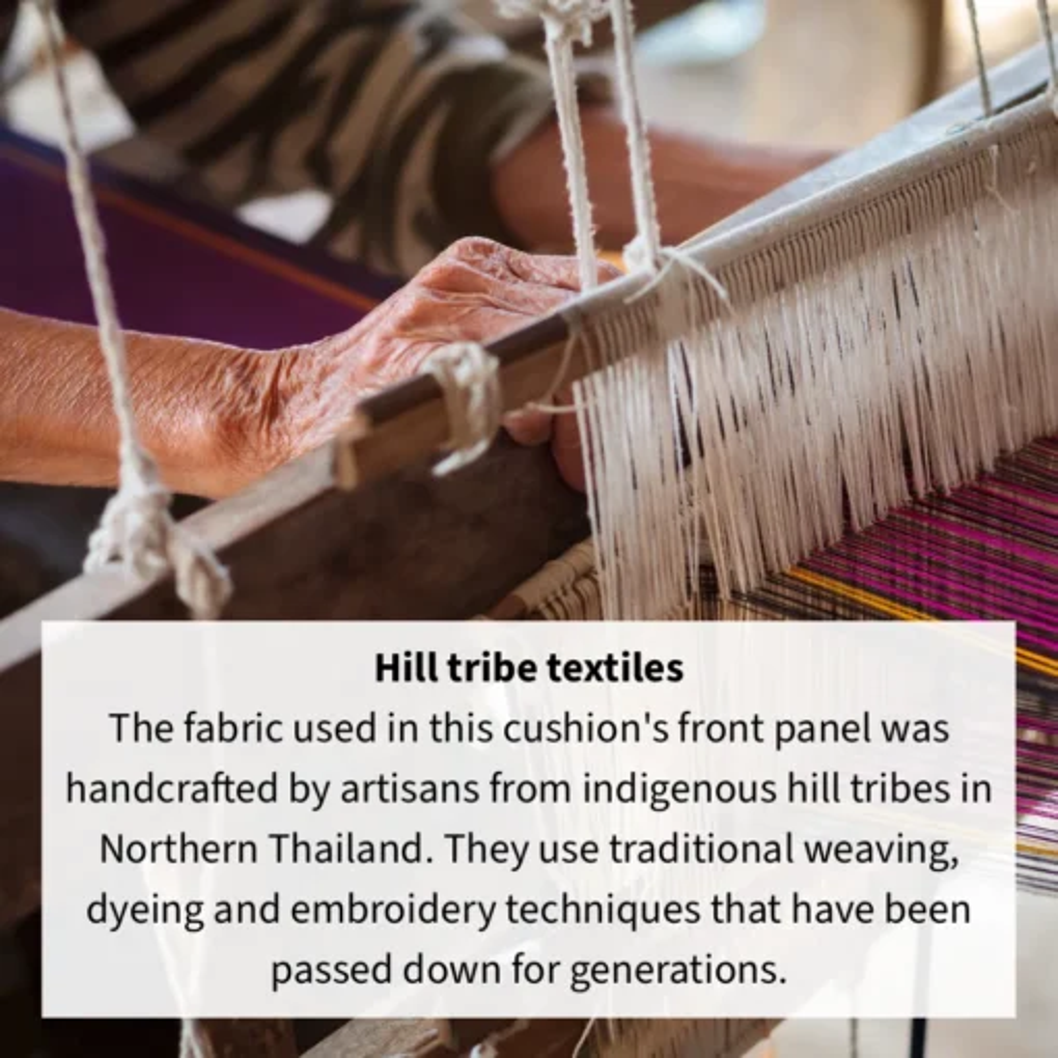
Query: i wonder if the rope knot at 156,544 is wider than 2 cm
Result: Yes
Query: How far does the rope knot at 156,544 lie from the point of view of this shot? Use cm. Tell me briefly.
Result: Around 78.9 cm.
